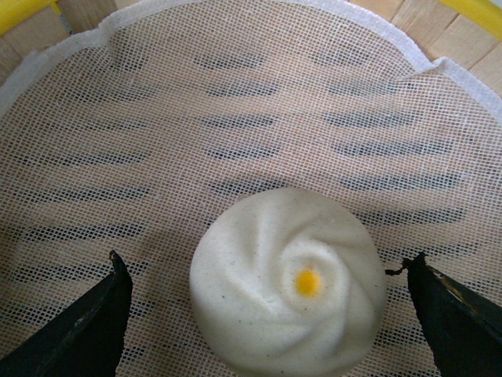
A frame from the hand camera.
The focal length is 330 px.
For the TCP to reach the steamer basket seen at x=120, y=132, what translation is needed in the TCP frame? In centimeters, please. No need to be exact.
5 cm left, 3 cm up and 4 cm forward to get there.
